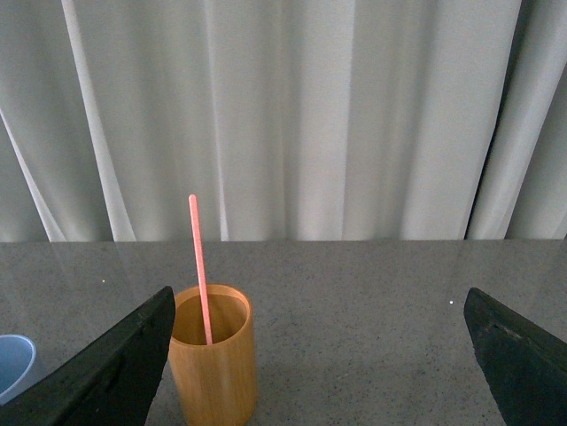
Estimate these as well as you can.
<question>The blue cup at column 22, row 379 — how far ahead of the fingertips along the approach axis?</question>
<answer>105 mm.</answer>
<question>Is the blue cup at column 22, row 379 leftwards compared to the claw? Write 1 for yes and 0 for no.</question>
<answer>1</answer>
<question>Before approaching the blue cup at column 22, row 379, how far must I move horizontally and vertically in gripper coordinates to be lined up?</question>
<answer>Left 223 mm and down 189 mm.</answer>
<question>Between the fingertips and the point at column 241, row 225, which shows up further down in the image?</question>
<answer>The fingertips.</answer>
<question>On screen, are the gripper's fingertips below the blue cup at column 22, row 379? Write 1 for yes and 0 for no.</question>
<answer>0.</answer>
